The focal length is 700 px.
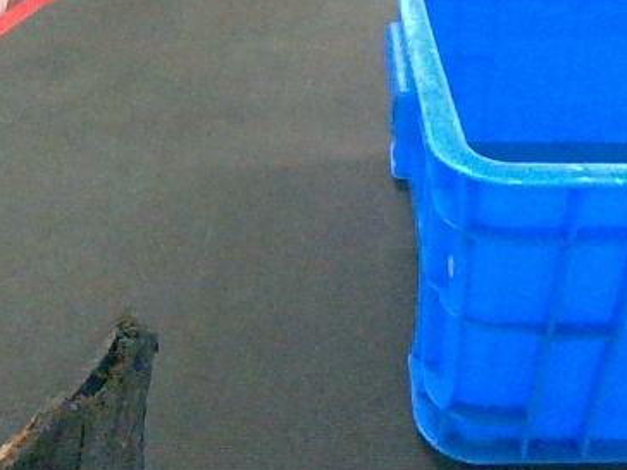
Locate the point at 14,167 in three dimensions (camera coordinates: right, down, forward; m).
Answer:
(-0.243, -0.056, 0.589)

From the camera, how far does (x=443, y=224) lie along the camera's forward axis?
0.266 m

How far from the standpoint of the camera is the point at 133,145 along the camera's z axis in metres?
0.617

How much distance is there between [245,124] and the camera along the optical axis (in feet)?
2.116

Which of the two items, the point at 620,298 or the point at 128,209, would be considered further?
the point at 128,209

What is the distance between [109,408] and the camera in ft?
0.295

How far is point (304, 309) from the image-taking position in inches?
16.93

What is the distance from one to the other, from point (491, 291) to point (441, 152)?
0.204 ft

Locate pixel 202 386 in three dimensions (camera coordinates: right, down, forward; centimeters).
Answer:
(-5.9, 8.1, 38.4)

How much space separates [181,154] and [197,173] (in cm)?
4.0

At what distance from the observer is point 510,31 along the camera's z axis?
51.4 cm

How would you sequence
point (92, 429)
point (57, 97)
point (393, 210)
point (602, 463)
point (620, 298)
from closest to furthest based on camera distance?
point (92, 429) → point (620, 298) → point (602, 463) → point (393, 210) → point (57, 97)

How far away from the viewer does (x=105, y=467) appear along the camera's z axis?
0.090 m

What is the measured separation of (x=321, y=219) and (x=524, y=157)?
17.9 centimetres

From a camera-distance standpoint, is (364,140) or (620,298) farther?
(364,140)

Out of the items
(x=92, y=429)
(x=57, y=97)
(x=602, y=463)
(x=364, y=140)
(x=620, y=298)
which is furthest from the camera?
(x=57, y=97)

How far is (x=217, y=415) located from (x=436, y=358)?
0.121 m

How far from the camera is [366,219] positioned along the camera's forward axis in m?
0.507

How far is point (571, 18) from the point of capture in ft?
1.659

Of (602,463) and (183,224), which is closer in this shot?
(602,463)

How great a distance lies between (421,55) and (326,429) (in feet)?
0.627

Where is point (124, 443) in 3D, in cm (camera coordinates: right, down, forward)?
(-2.4, 2.7, 9.5)

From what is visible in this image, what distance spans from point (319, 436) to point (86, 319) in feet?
0.543
